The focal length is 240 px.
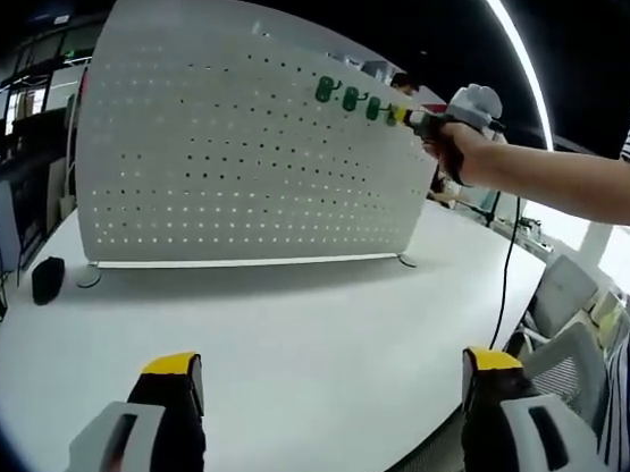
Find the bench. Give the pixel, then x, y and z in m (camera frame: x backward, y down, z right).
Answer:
[305, 337], at (-0.296, 0.133, -0.013)

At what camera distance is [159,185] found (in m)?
0.29

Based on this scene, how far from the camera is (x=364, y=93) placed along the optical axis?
36.0cm

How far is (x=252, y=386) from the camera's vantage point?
21.0 centimetres

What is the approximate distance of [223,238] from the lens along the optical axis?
37.3cm

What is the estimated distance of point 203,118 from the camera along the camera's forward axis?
27.7 cm

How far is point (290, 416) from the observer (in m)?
0.19

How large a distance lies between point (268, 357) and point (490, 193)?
2.17 metres

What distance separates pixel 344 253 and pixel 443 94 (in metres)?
4.36

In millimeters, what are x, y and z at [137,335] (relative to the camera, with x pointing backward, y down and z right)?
(-214, 116, -216)

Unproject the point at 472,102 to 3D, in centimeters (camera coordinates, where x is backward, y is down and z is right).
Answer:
(-25.2, -19.6, 22.3)

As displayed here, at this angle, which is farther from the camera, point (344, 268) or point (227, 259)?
point (344, 268)

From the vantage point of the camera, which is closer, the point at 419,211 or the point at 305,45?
the point at 419,211

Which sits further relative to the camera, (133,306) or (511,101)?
(511,101)

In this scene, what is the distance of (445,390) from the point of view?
23.4 centimetres

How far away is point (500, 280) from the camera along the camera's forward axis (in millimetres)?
625

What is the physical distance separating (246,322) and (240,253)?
140mm

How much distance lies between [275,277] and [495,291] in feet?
2.02
